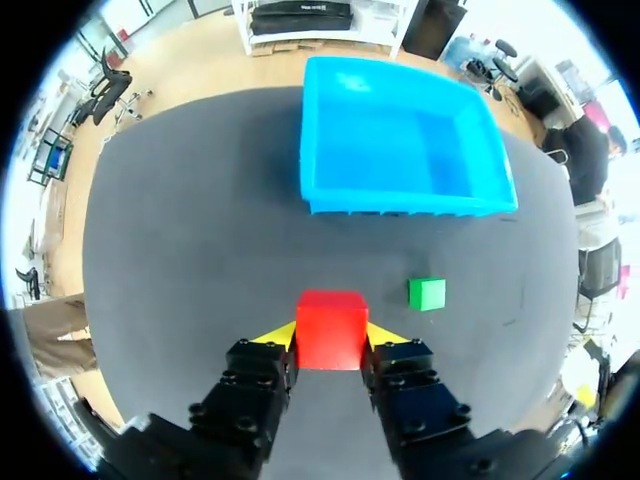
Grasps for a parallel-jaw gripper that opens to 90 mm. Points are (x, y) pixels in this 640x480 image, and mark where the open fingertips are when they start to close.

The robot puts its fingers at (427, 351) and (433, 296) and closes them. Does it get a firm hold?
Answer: No

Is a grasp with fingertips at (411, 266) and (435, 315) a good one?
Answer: Yes

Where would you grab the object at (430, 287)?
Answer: [[418, 324], [427, 259]]

